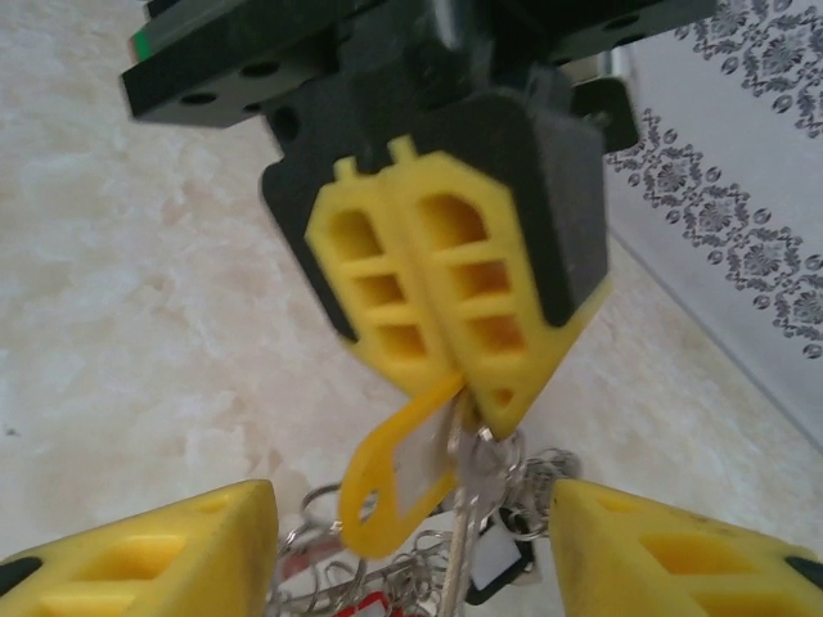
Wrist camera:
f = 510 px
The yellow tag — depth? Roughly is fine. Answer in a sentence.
I'd say 0.08 m.
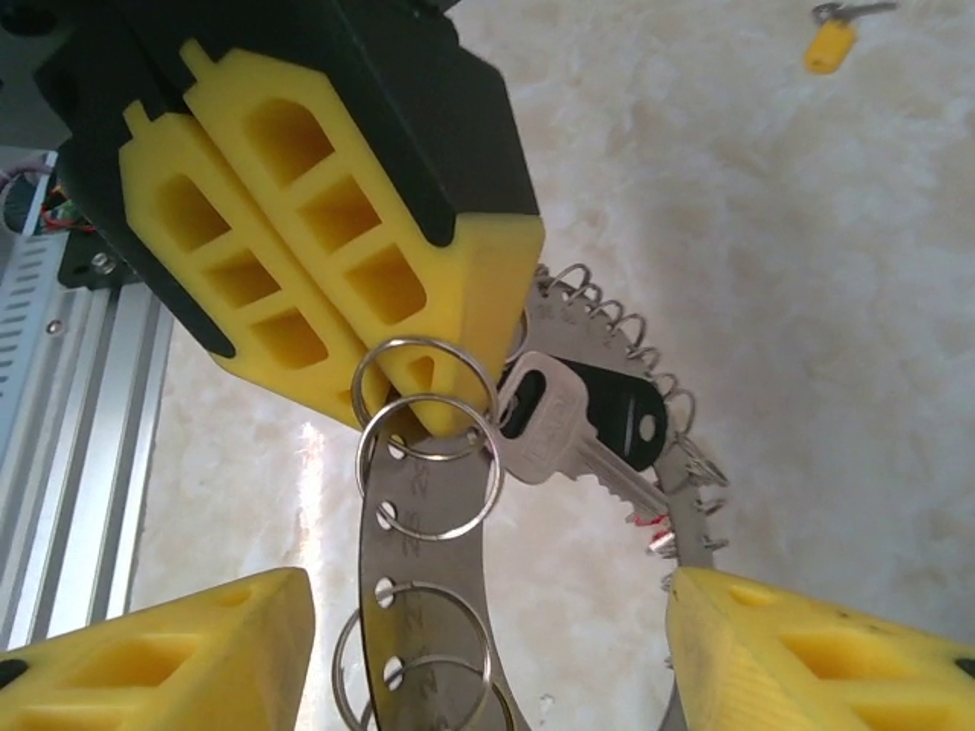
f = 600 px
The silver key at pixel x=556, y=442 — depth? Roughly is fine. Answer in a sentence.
I'd say 0.12 m.
